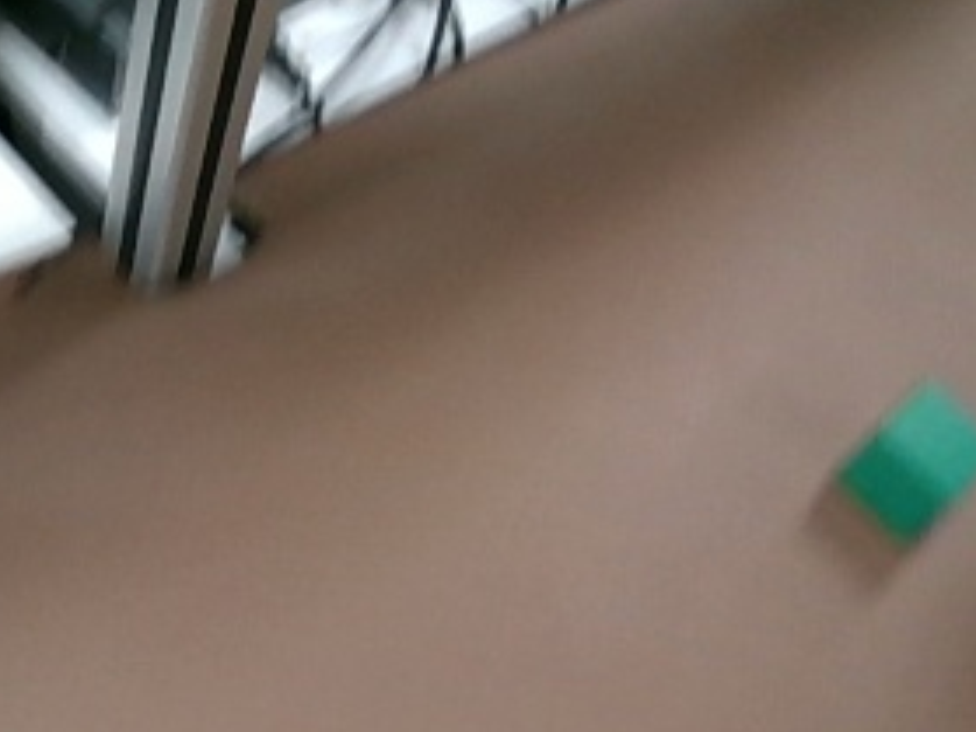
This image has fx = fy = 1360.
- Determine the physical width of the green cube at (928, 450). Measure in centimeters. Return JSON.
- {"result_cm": 6.9}
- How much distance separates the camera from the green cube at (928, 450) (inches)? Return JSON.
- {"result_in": 25.9}
